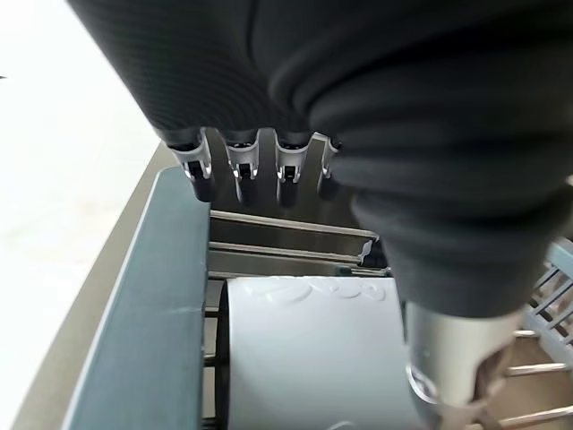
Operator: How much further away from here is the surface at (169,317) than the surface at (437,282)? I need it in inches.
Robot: 0.9 inches.
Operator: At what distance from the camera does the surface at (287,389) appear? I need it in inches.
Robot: 3.4 inches.
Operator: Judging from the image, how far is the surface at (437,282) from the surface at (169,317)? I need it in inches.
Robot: 2.9 inches.
